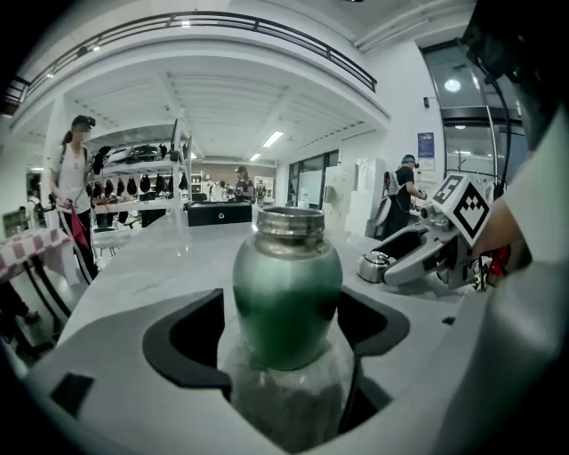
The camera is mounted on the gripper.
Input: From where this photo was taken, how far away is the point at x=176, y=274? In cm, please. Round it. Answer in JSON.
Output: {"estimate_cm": 17}
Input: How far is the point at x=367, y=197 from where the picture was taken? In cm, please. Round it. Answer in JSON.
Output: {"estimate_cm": 227}
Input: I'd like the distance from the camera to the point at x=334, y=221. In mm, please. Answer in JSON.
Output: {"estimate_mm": 3243}
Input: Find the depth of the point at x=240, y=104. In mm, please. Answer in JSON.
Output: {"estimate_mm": 2070}
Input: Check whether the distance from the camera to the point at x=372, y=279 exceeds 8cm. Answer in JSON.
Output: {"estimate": true}
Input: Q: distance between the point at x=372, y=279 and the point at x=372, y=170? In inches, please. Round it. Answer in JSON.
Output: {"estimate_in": 112}
